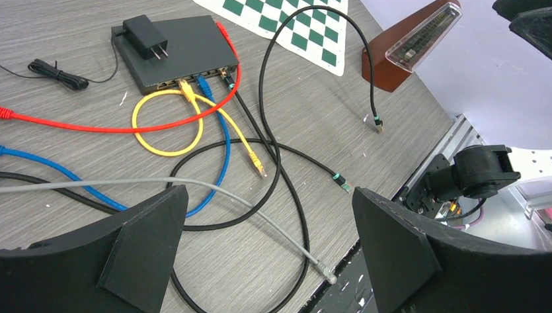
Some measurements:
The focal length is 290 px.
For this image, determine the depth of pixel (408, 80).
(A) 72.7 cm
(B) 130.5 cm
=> (A)
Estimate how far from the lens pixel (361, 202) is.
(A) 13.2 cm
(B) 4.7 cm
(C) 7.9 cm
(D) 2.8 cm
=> (A)
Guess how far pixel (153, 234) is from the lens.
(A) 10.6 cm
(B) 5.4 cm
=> (A)
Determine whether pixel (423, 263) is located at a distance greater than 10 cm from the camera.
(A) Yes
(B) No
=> (B)
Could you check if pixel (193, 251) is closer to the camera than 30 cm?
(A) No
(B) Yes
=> (A)
